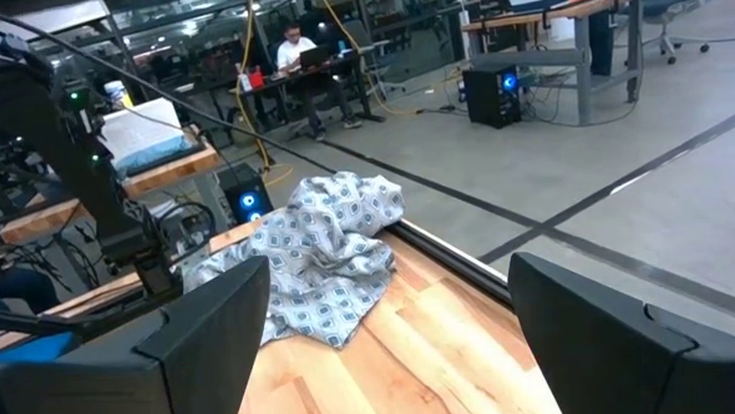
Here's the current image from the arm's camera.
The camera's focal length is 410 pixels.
**which is nearer, the surface at (521,146) or the surface at (329,48)**
the surface at (521,146)

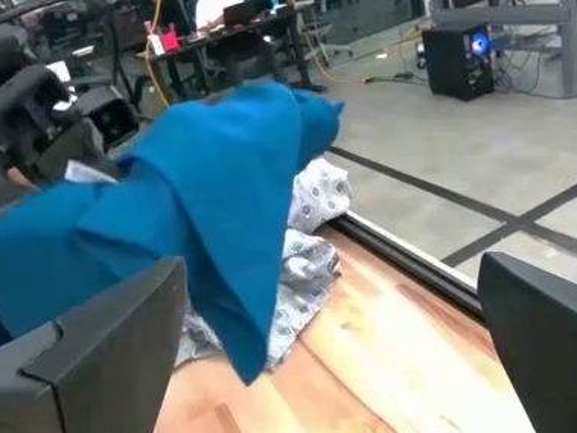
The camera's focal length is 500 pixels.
**which is nearer, the surface at (392,186) or the surface at (87,238)**
the surface at (87,238)

